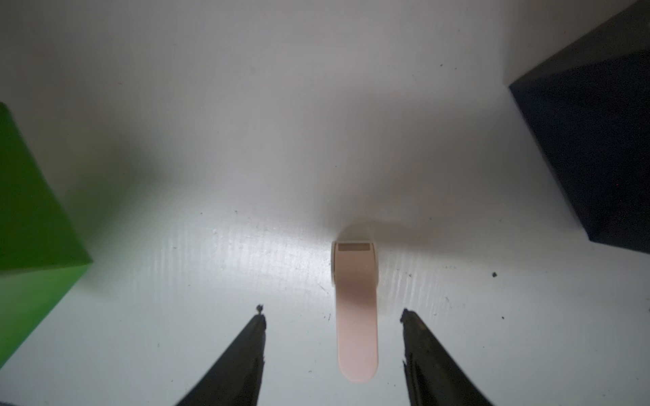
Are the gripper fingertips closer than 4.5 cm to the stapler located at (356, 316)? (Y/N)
Y
